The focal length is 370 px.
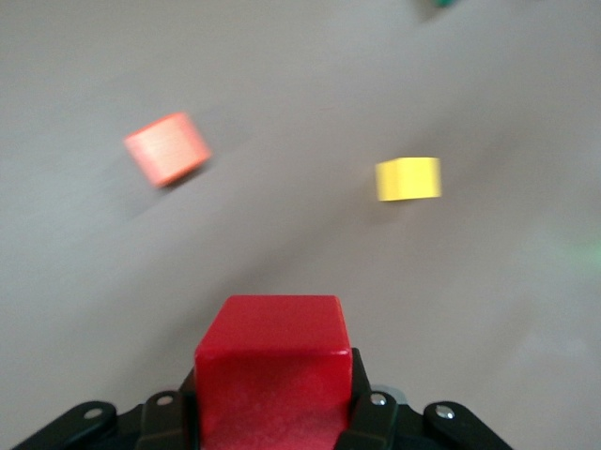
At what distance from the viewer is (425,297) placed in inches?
19.66

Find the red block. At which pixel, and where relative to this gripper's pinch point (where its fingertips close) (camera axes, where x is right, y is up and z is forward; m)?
[272, 370], offset (0.001, 0.020, -0.057)

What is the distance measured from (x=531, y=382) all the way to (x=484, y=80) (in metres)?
0.48

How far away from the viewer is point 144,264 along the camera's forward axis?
36.0 centimetres

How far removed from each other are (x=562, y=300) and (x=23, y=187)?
0.77 meters

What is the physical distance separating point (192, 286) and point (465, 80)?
47.3 centimetres

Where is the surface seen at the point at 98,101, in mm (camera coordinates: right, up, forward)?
(-196, 122, 345)

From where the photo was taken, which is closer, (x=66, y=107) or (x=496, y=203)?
(x=66, y=107)

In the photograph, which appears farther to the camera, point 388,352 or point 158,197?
point 388,352

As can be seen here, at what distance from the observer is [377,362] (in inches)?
18.44

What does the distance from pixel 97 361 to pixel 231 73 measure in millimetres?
323

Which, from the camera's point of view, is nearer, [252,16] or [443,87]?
[252,16]

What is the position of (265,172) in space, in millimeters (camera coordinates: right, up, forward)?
(-43, 64, 410)

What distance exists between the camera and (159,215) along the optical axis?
0.37 meters

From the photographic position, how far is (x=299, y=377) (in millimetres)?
108

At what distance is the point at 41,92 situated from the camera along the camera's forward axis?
32.7 cm

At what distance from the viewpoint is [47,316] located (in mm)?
328

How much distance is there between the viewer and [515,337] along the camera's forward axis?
0.57 meters
